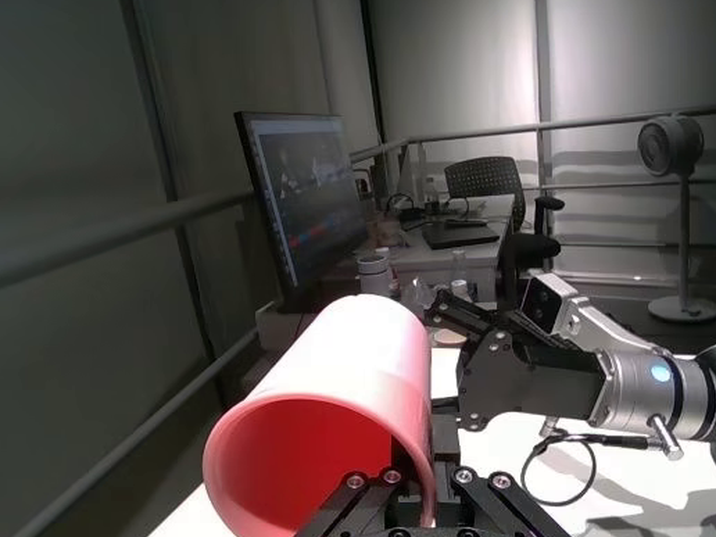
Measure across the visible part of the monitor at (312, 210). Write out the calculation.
Real size ~ 36.1 cm
Opposite edges: (286, 115), (328, 269)
Size in pixels = sqrt((328 - 286)**2 + (269 - 115)**2) = 160 px
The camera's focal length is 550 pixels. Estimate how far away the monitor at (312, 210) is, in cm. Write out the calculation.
Distance from the camera = focal length * real size / size in pixels = 550 * 36.1 / 160 = 124.1 cm
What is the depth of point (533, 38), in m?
2.93
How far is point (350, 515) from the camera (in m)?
0.13
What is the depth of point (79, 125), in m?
1.10
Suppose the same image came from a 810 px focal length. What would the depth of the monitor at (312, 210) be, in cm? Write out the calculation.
Distance from the camera = focal length * real size / size in pixels = 810 * 36.1 / 160 = 182.8 cm
